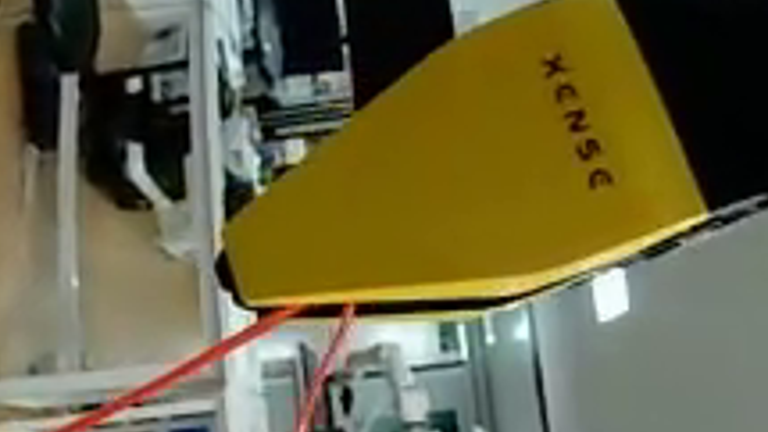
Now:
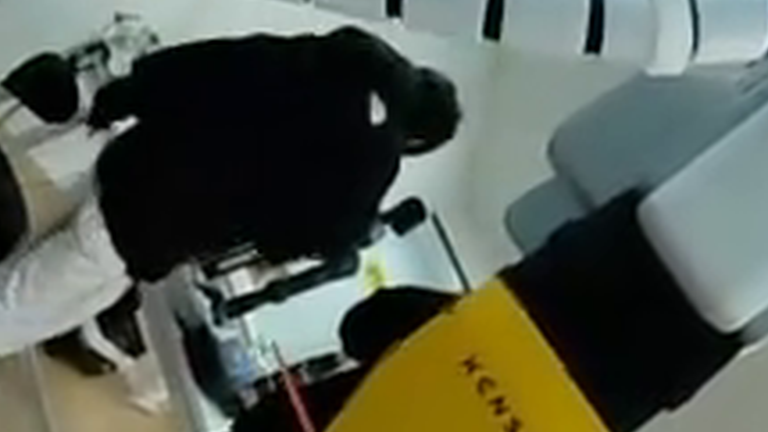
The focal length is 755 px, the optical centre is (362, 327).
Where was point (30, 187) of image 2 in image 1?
[108, 9]
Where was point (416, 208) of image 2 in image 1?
hidden
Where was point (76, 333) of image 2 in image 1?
[121, 160]
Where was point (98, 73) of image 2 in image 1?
out of view
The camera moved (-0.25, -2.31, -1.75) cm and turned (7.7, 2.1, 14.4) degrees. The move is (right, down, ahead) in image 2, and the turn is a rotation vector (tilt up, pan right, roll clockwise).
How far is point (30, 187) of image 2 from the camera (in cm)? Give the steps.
In image 1: (108, 9)
Lens distortion: too large to triangulate
Depth by eye ≈ 327.1 cm
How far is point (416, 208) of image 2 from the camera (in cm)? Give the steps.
In image 1: hidden, so can't triangulate
Depth by eye ≈ 354.0 cm
